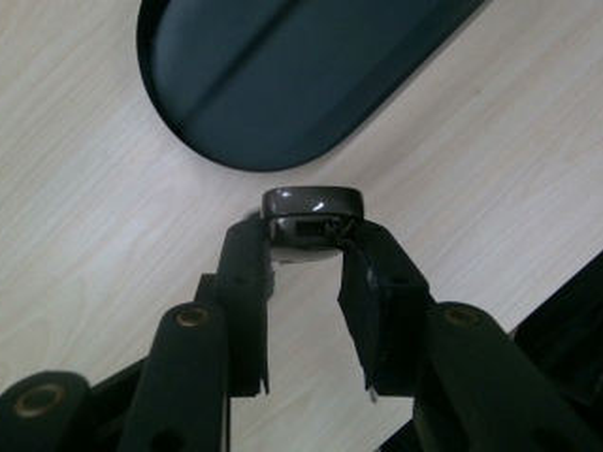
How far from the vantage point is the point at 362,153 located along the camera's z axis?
11.41 inches

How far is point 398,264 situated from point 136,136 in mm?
238

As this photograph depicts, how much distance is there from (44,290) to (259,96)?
0.682 feet

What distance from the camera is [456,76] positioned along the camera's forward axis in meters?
0.29

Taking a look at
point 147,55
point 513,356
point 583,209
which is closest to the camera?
point 513,356

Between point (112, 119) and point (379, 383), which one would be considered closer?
point (379, 383)

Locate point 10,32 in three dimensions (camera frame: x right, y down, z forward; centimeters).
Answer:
(-19.4, -12.9, 25.4)

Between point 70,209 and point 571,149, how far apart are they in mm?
356

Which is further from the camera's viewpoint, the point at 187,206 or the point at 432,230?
the point at 432,230

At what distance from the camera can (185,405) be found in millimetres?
52

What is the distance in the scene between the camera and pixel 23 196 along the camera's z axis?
27.0cm

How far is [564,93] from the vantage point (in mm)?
297

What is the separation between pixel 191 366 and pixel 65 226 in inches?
10.43

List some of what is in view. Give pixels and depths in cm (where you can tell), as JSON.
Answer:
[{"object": "tabletop", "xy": [36, 189], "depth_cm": 27.0}, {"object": "small glossy dark-brown key fob", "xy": [311, 219]}, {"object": "black oval tray", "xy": [281, 76], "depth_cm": 27.6}]

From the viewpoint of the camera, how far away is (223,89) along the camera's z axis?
273mm

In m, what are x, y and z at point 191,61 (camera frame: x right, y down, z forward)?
(-0.074, -0.111, 0.268)

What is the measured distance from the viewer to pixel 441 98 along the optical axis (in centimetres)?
29.0

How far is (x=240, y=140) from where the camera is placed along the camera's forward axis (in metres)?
0.28
